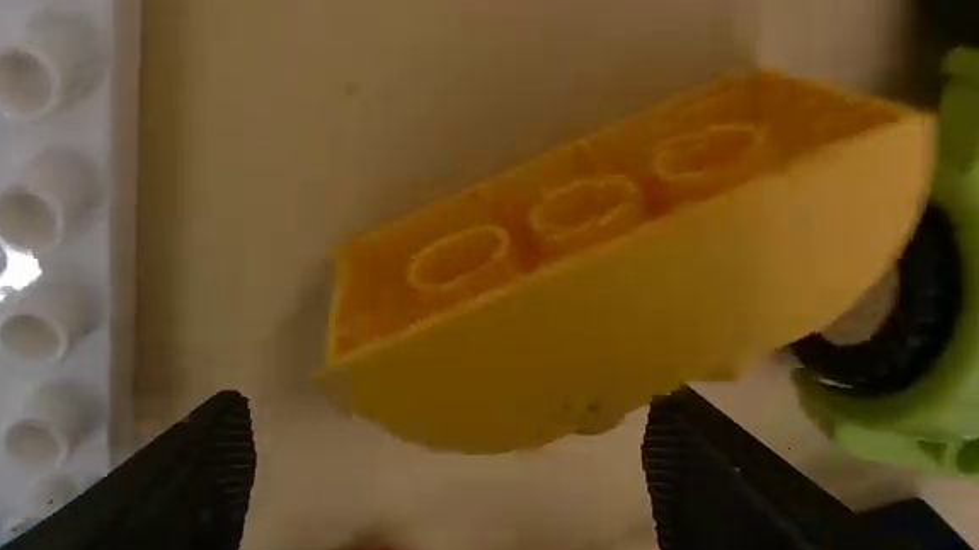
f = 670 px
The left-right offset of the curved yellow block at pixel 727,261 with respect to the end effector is 29 mm to the right.
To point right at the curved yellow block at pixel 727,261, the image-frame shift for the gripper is up.
